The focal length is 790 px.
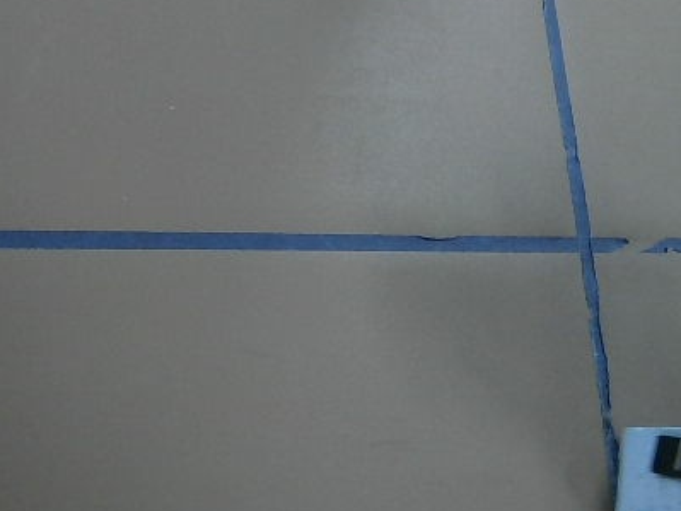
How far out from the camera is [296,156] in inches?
18.45

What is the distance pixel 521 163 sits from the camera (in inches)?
20.18

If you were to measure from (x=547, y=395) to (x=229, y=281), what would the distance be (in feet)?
0.655

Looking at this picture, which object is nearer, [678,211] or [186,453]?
[186,453]

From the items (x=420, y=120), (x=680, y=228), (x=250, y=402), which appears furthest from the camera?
(x=680, y=228)

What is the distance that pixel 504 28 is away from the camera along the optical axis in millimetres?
535

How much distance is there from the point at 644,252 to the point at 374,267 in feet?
0.601

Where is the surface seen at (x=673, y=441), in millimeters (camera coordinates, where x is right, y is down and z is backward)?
(179, 101, -438)

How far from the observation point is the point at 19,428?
38.6 centimetres

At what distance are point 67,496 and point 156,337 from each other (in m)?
0.092

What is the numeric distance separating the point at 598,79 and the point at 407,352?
235 millimetres

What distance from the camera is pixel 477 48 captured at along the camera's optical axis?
1.722 ft

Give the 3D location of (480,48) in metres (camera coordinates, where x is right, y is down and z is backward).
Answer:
(0.089, -0.133, -0.526)

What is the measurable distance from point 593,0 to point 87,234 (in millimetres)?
375

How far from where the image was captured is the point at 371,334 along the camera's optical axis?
45.4cm

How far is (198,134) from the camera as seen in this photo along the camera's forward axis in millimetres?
454

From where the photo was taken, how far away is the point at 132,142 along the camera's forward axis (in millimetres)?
442

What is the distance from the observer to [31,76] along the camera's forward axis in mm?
434

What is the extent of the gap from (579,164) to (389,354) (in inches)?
7.22

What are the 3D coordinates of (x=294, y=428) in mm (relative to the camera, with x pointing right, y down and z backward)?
(-25, 94, -427)

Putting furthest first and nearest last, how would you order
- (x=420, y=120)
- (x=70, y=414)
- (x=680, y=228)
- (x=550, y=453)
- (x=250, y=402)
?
(x=680, y=228)
(x=420, y=120)
(x=550, y=453)
(x=250, y=402)
(x=70, y=414)

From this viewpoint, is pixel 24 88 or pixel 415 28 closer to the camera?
pixel 24 88

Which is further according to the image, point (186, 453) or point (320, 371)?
point (320, 371)
